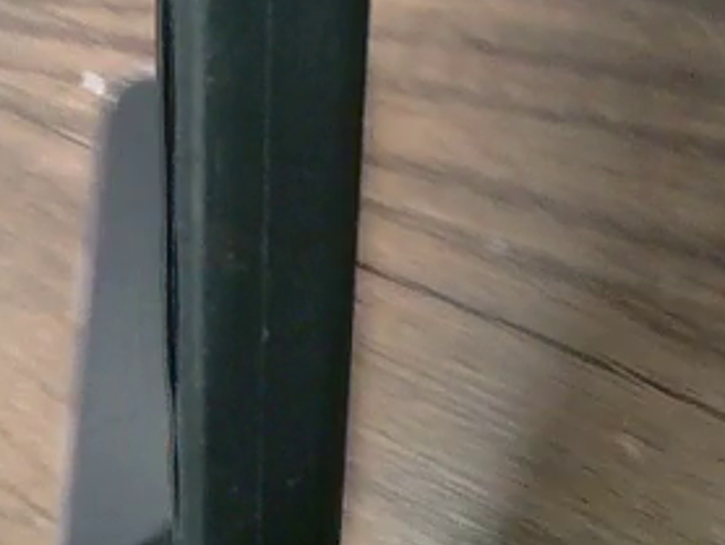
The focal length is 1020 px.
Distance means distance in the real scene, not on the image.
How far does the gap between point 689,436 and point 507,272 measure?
0.134 ft

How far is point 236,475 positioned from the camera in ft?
0.229

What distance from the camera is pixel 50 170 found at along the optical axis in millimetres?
271

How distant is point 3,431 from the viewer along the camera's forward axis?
279mm

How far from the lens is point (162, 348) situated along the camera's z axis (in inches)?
8.75

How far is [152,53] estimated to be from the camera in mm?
245

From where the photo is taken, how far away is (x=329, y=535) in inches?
2.90

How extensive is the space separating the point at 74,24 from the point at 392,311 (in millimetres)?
131

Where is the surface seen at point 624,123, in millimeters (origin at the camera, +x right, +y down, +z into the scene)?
(42, -24, 171)

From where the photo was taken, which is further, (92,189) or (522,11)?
(92,189)

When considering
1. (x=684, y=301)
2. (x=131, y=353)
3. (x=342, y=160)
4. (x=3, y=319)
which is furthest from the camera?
(x=3, y=319)

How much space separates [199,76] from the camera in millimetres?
61

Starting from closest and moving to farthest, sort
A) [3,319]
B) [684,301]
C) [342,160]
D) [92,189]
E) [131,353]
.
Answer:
[342,160] → [684,301] → [131,353] → [92,189] → [3,319]

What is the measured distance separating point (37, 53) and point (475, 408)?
6.57 inches

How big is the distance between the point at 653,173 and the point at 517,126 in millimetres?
26

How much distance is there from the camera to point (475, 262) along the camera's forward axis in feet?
0.615

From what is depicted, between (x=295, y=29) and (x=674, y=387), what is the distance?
0.120 m

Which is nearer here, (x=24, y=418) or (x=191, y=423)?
(x=191, y=423)

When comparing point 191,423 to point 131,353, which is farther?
point 131,353

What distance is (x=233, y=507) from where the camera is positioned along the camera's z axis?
2.78 inches

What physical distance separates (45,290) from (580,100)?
0.516 ft

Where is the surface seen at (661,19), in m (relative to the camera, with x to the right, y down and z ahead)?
(0.047, -0.040, 0.168)

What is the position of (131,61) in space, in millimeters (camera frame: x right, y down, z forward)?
(-58, -53, 250)
